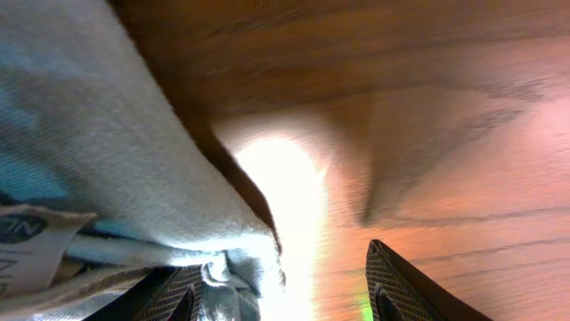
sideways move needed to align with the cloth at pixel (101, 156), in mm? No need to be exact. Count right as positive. -41
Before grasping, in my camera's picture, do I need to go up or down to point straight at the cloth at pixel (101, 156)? up
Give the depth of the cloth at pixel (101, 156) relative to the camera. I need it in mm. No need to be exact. 65
